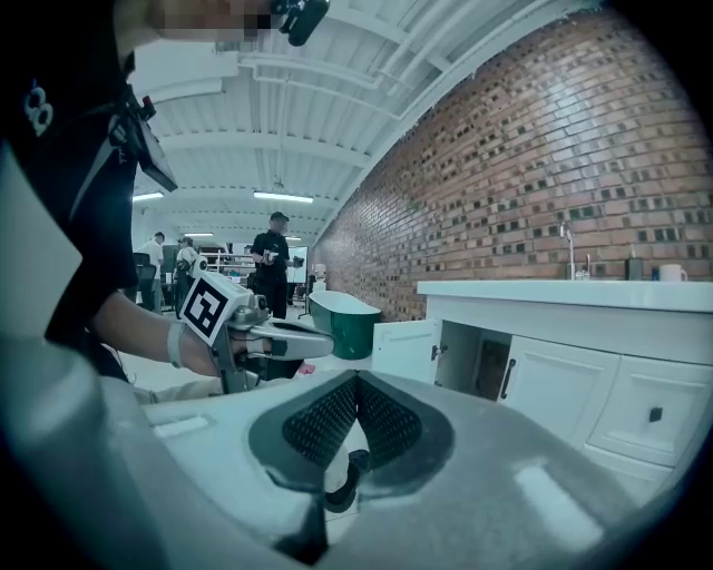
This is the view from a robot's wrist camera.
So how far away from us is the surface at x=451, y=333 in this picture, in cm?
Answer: ~64.6 centimeters
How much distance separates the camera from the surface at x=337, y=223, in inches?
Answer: ~145.8 inches
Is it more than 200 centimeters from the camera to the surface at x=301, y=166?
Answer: Yes
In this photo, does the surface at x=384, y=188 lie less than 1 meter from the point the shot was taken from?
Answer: No
